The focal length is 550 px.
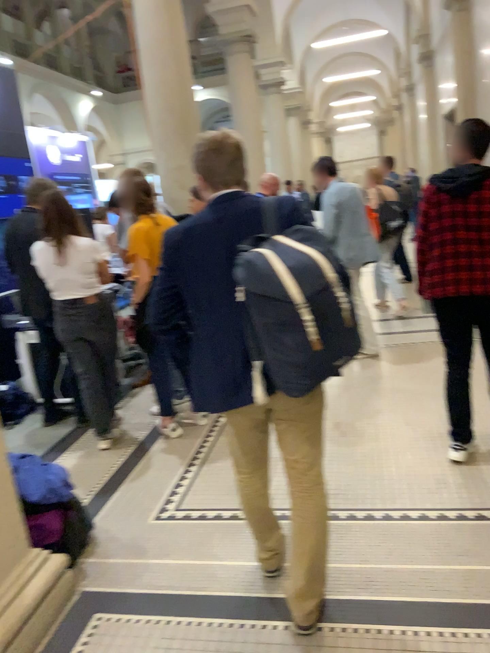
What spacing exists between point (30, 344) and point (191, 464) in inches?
70.9

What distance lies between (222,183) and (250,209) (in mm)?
152

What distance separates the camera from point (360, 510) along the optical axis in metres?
2.56

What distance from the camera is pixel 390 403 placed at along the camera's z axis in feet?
12.4

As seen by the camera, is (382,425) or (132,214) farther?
(132,214)

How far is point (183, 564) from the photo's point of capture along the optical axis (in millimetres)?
2342

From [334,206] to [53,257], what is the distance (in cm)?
231

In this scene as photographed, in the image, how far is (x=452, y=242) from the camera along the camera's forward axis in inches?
110

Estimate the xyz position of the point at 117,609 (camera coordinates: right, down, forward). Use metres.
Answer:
(-0.50, 1.11, 2.12)

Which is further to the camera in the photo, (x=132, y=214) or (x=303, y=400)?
(x=132, y=214)

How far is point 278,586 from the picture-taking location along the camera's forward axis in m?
2.13

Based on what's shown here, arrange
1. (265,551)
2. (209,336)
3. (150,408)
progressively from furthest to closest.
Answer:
(150,408) > (265,551) > (209,336)

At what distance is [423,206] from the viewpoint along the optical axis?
2.89 metres

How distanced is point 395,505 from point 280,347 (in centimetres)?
138

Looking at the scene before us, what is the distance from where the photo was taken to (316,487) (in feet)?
6.16

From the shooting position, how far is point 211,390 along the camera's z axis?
1.78 m

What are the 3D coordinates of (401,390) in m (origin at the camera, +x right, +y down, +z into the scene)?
(1.13, 0.48, 3.98)

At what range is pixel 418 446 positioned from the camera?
310 centimetres

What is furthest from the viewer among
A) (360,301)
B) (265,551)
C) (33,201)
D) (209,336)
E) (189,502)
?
(360,301)

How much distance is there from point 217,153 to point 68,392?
114 inches

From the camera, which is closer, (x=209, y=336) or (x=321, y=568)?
(x=209, y=336)

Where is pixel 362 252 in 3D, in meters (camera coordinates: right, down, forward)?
(1.00, -0.62, 4.66)

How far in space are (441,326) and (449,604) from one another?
1443 mm
